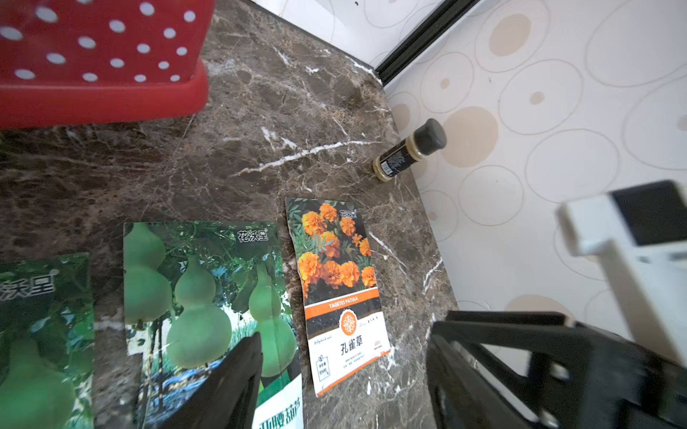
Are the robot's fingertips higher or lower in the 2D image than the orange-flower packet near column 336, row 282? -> lower
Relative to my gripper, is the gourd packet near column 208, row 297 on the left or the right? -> left
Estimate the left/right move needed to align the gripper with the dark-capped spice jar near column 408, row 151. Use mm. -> 94 mm to the right
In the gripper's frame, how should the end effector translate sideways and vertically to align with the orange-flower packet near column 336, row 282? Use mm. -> 4 mm to the left, 93 mm down
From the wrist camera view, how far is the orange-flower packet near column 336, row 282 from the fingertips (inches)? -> 6.7 in
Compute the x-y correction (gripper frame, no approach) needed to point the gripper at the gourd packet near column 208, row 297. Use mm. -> 97 mm to the left, 43 mm down
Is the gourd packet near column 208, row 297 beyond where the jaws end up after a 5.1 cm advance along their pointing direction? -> yes
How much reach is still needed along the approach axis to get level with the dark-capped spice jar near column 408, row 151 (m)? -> 0.271 m
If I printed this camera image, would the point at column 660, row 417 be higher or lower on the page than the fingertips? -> lower
